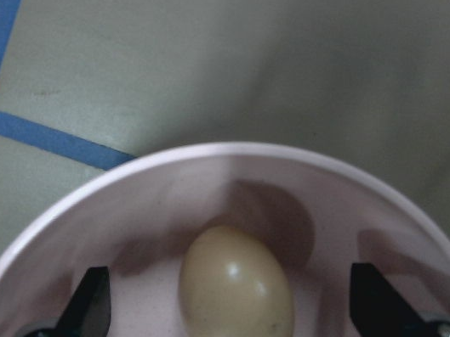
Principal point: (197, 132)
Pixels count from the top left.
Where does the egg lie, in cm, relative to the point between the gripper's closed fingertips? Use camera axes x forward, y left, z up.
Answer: (-2.0, -0.1, 0.2)
